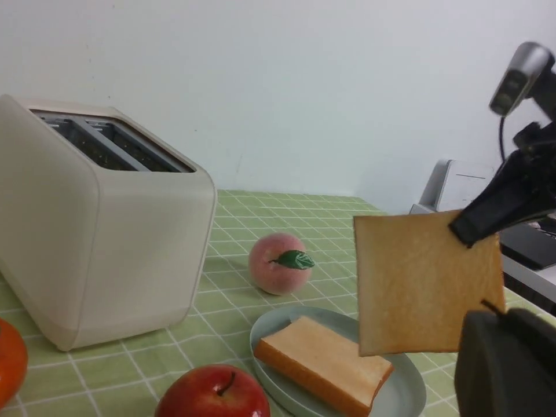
between the surface at 253,188 and the surface at 76,68 which is further from camera
Reply in plain English.
=> I think the surface at 253,188.
I need to know which is nearer the camera, the surface at 531,103 or the surface at 361,149. Reply in plain English.
=> It's the surface at 361,149.
Say the depth of the surface at 320,88. A rough figure will do. Reply in plain English.
=> The camera is 1.00 m from the surface at 320,88.
Distance of the surface at 420,207 from camera < 3 m? (Y/N)
=> Y
Tell me the distance from the camera to the surface at 531,284. A rough figure will do. Reply in plain English.
=> Approximately 1.18 m.
Roughly how far is the surface at 420,207 from the surface at 76,68 in the actual scene? A rough figure will do. Reply in plain English.
=> About 0.97 m.
